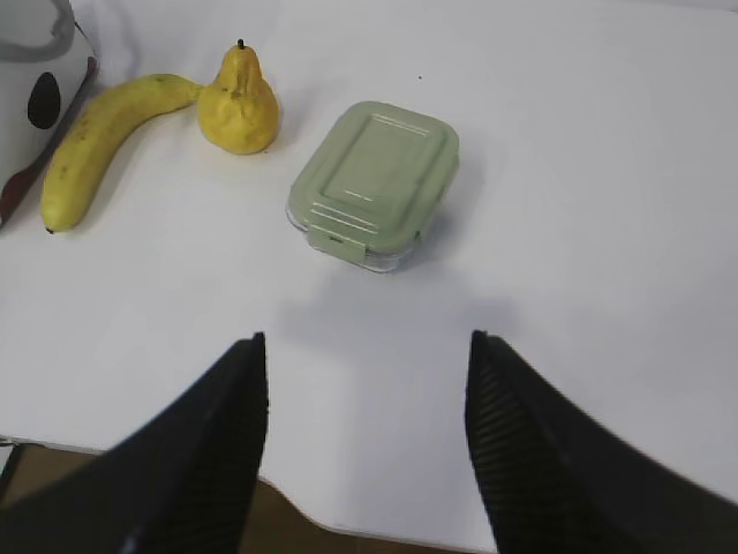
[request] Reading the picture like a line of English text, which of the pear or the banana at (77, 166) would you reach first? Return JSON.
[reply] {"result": "the banana"}
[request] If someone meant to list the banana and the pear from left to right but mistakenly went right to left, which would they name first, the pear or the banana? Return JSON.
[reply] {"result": "the pear"}
